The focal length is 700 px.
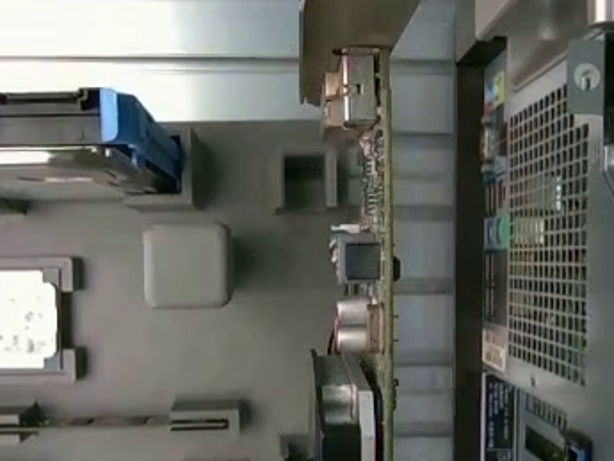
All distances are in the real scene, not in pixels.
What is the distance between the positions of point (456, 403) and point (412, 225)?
3.89 inches

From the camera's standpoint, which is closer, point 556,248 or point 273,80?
point 556,248

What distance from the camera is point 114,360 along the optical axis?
1.221 ft

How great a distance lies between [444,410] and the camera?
38.1cm

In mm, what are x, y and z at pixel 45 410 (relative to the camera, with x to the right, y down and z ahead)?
(-140, 96, 368)

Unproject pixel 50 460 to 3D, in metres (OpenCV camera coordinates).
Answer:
(-0.138, 0.124, 0.369)

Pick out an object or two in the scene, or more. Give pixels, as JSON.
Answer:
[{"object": "gpu", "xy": [371, 273]}]

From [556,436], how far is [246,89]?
0.237 metres

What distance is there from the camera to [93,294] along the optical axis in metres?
0.373

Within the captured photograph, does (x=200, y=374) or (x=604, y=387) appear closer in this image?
(x=604, y=387)

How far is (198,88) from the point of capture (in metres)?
0.386

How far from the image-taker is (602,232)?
0.232 meters

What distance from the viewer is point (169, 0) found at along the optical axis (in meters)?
0.388

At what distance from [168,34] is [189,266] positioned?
0.195 m

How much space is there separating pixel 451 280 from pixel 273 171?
0.118 meters

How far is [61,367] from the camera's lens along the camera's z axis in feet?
1.181

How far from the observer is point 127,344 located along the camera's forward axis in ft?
1.223

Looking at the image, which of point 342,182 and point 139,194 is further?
point 342,182
